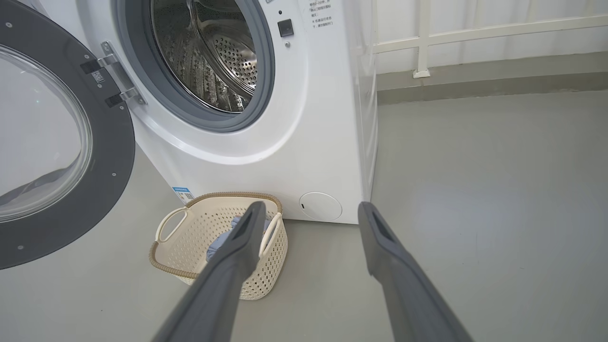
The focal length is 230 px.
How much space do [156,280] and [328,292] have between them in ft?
1.486

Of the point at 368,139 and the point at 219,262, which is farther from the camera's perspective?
the point at 368,139

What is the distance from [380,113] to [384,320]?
810 millimetres

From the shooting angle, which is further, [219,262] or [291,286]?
[291,286]

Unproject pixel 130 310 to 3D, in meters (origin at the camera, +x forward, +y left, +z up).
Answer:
(0.555, 0.411, -0.336)

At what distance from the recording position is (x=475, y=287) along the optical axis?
41.1 centimetres

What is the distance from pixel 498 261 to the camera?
17.07 inches

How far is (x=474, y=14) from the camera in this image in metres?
0.876

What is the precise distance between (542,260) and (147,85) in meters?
0.848

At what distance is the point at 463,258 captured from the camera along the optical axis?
455 millimetres

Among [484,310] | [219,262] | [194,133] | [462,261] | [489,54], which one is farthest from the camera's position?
[489,54]

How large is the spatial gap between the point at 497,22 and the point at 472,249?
36.73 inches

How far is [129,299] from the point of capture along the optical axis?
579mm

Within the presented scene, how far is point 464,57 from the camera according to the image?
1039mm

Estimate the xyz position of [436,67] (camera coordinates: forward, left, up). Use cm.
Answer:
(108.8, -63.2, 48.5)

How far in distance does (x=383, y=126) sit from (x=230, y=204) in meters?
0.642

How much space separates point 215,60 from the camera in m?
0.623

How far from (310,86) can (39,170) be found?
0.500 metres

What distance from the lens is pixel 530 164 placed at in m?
0.592

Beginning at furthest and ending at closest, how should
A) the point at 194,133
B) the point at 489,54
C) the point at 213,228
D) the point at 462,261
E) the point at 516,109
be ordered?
the point at 489,54, the point at 516,109, the point at 213,228, the point at 194,133, the point at 462,261

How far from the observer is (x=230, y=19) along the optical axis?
0.596 meters

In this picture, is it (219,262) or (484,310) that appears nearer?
(219,262)

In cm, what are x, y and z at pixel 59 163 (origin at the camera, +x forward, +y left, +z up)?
(41.9, 44.5, 1.4)
